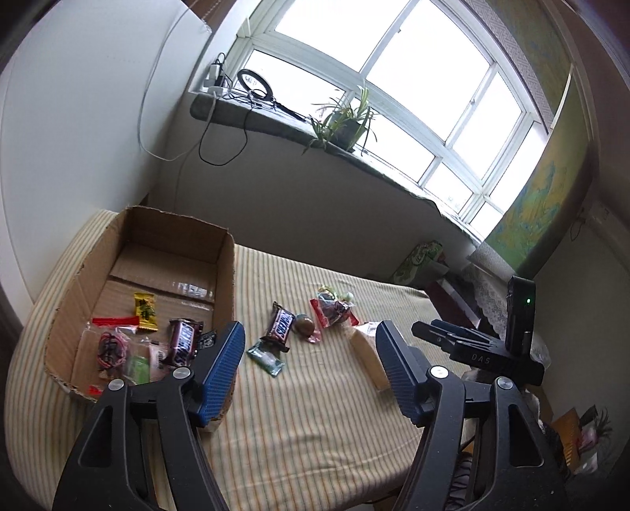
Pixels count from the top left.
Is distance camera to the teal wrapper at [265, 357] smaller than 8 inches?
No.
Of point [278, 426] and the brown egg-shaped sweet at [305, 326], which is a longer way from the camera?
The brown egg-shaped sweet at [305, 326].
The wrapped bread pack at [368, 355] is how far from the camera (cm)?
34.3 centimeters.
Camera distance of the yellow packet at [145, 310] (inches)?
8.8 inches.
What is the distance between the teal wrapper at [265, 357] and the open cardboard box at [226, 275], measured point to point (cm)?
11.2 centimeters.
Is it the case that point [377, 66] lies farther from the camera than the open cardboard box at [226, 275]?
Yes.
